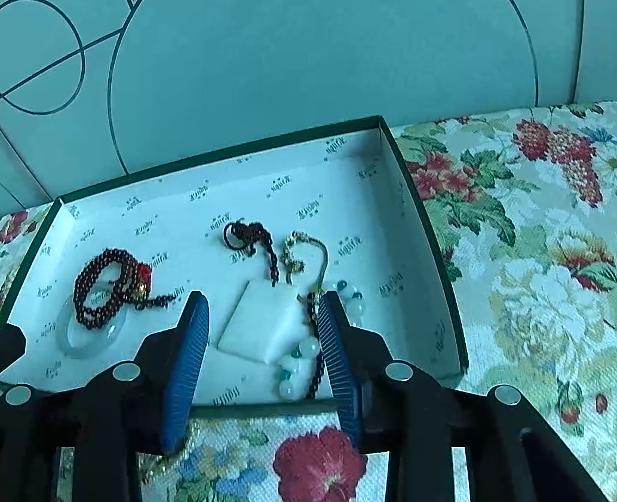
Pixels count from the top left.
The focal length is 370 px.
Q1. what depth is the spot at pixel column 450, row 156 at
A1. The spot at pixel column 450, row 156 sits about 0.285 m away.

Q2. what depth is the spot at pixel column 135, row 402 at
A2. The spot at pixel column 135, row 402 sits about 0.069 m away.

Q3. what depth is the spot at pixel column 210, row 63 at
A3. The spot at pixel column 210, row 63 sits about 0.307 m away.

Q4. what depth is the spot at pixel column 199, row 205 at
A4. The spot at pixel column 199, row 205 sits about 0.308 m away.

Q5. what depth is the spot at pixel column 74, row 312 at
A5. The spot at pixel column 74, row 312 sits about 0.257 m away.

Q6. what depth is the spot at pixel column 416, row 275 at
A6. The spot at pixel column 416, row 275 sits about 0.220 m away.

